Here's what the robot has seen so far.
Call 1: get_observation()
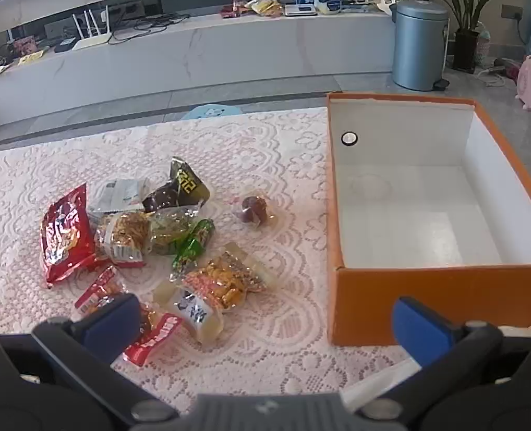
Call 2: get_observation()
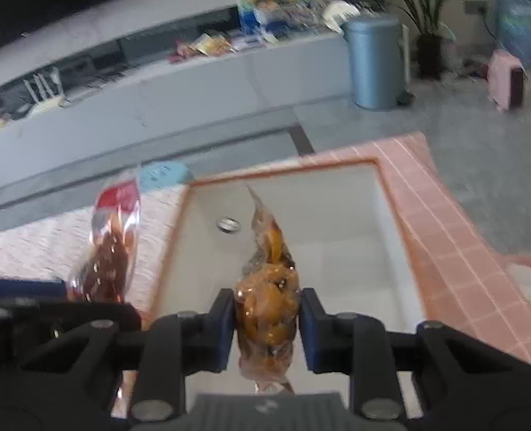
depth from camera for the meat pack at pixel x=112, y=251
Close to 0.185 m.
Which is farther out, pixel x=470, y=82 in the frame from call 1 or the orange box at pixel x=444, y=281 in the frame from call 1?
Pixel x=470, y=82 in the frame from call 1 is further away.
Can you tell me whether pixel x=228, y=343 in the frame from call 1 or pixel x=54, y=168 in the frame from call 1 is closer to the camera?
Pixel x=228, y=343 in the frame from call 1, it seems.
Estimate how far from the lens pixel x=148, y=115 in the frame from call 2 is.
1.737 m, roughly.
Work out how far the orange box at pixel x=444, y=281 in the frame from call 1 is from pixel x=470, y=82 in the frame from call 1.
Looks like 1.866 m.
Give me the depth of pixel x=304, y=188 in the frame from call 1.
About 0.530 m from the camera.
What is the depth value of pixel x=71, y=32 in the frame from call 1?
Around 1.787 m.
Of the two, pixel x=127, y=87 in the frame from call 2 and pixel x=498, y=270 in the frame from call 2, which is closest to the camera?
It's pixel x=498, y=270 in the frame from call 2.
